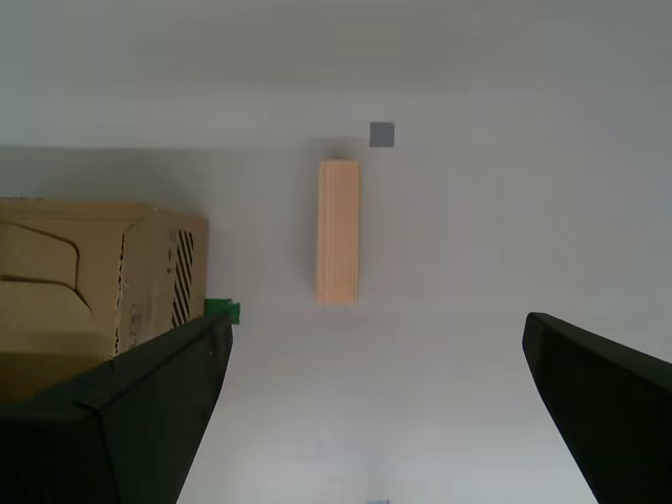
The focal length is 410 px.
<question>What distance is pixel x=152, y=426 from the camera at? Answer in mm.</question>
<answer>Pixel x=152, y=426 sits about 71 millimetres away.</answer>
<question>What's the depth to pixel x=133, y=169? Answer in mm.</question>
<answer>That's 424 millimetres.</answer>
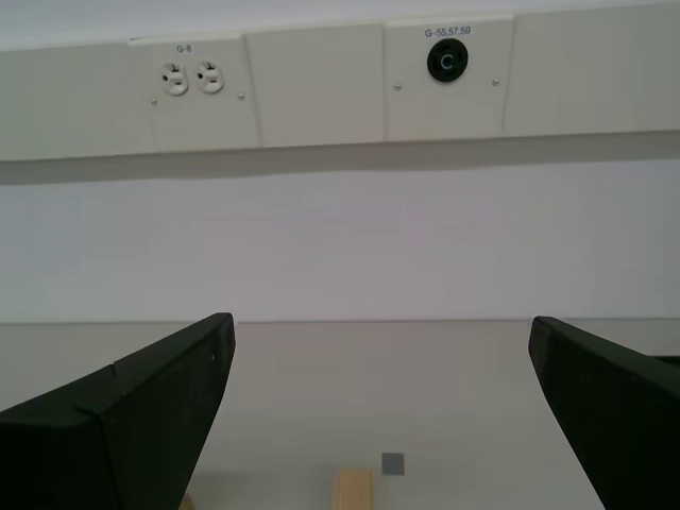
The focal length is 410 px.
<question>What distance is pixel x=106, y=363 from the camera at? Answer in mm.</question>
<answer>Pixel x=106, y=363 sits about 601 millimetres away.</answer>
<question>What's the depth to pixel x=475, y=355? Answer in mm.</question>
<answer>That's 572 millimetres.</answer>
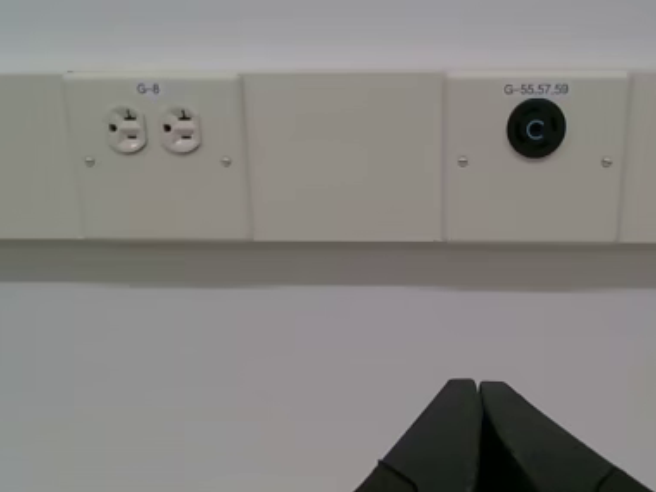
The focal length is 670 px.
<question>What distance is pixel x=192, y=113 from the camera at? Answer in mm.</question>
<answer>Pixel x=192, y=113 sits about 476 millimetres away.</answer>
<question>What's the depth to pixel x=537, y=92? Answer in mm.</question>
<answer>That's 438 millimetres.</answer>
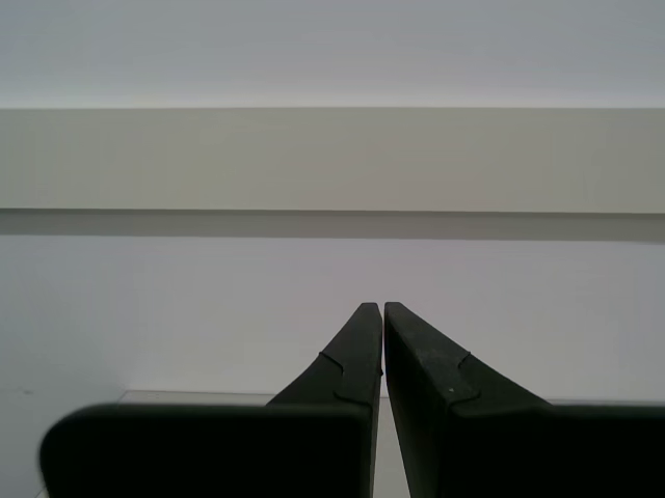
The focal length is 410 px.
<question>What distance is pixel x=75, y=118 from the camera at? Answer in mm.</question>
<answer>Pixel x=75, y=118 sits about 454 millimetres away.</answer>
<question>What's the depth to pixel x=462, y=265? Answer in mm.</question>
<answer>That's 545 millimetres.</answer>
